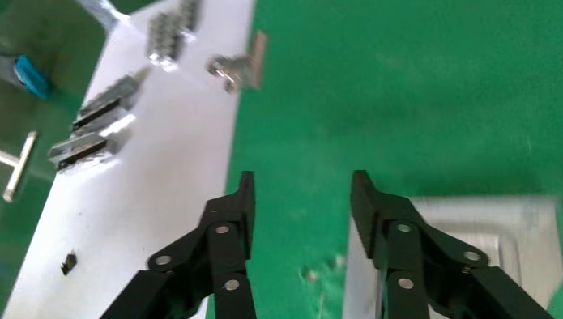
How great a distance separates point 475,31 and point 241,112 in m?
0.219

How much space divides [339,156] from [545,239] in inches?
5.88

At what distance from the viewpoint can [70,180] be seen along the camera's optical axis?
1.902 ft

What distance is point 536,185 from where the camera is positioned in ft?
0.738

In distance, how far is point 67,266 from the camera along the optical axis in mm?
488

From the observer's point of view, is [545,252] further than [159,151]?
No

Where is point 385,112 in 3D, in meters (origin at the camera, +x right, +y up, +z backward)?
(0.086, 0.039, -0.292)

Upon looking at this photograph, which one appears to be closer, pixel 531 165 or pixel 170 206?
pixel 531 165

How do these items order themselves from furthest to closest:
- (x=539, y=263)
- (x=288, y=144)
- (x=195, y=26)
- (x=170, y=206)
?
(x=195, y=26), (x=170, y=206), (x=288, y=144), (x=539, y=263)

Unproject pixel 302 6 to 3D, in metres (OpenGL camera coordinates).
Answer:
(0.023, 0.164, -0.384)

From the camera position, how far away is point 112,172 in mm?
540

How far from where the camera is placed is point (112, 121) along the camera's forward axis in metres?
0.595

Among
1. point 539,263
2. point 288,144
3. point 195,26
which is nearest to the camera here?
point 539,263

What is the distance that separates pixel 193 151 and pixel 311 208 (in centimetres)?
24.8

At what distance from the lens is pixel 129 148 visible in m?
0.547

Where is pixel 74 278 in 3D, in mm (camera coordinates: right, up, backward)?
(-288, -166, -478)

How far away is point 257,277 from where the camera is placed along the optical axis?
0.286 meters

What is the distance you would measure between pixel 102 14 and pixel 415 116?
2.366 ft

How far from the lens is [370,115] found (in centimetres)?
29.8

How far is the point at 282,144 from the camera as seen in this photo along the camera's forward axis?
326mm

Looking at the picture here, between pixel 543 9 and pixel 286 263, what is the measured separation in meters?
0.275

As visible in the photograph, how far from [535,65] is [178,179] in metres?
0.398
